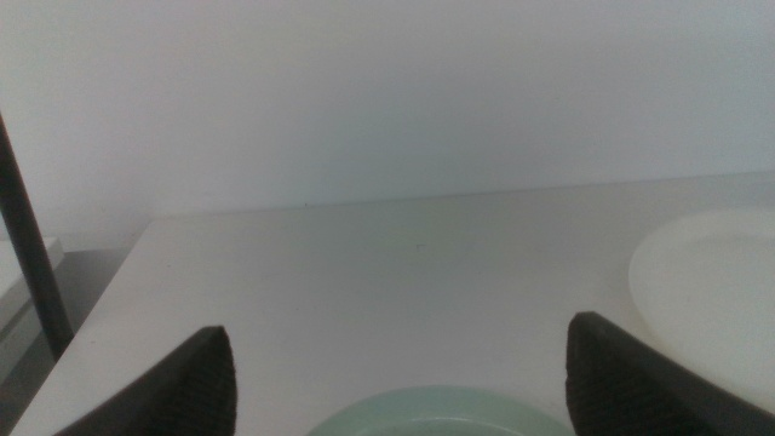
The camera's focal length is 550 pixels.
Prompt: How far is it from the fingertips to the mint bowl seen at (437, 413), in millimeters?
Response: 248 mm from the fingertips.

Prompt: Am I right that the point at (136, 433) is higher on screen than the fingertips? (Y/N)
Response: N.

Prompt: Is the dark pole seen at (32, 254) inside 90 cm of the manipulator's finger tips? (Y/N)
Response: Y

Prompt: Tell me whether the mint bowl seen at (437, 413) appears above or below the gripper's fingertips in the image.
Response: The mint bowl seen at (437, 413) appears below the gripper's fingertips in the image.

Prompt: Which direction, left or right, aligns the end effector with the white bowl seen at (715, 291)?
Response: My answer: right.

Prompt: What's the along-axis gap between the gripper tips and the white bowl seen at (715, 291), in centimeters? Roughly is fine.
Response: The white bowl seen at (715, 291) is 31 cm ahead.

